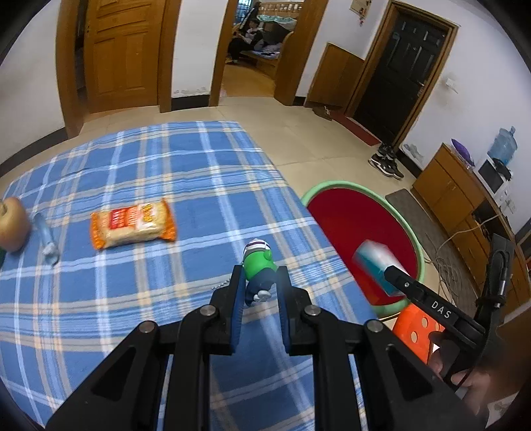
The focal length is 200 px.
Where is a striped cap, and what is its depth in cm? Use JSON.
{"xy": [257, 245], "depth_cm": 13.7}
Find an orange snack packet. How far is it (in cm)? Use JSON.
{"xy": [132, 225], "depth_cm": 17.1}
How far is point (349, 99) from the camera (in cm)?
226.2
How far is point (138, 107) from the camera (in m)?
1.436
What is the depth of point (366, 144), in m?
1.945
